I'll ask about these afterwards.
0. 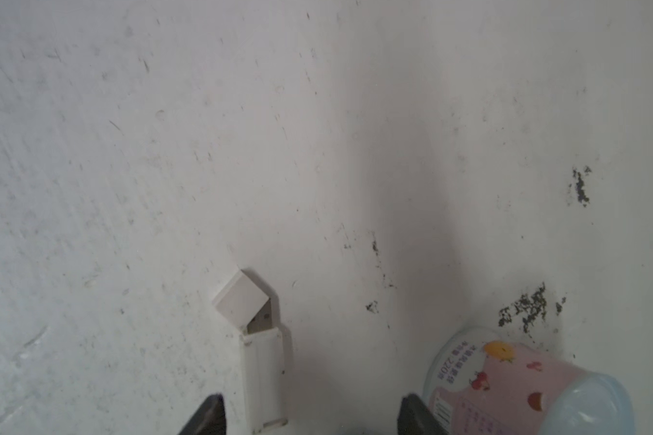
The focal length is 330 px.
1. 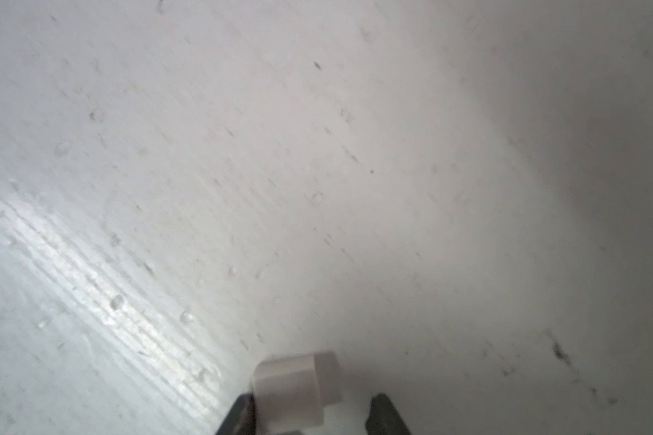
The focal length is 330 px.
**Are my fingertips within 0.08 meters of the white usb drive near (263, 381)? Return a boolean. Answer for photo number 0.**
true

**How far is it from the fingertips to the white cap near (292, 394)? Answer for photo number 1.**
Straight-line range from the fingertips to the white cap near (292, 394): 0.010 meters.

